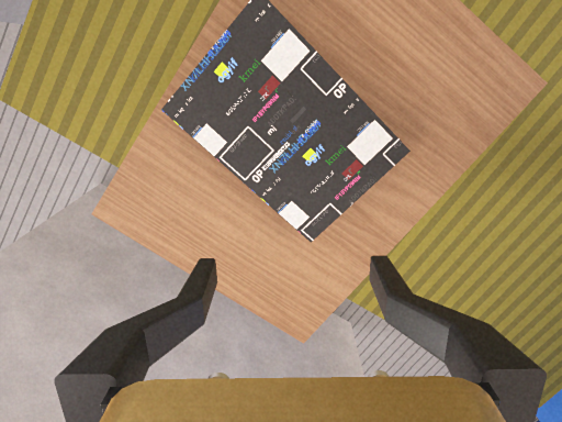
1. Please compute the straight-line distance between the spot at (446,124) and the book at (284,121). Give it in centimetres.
19.1 cm.
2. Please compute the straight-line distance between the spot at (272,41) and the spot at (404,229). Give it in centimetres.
27.9 cm.
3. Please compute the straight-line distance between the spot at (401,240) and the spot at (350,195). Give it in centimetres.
10.9 cm.
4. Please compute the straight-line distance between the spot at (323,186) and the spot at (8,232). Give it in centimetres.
115.6 cm.
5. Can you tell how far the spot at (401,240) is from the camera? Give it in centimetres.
50.9 cm.
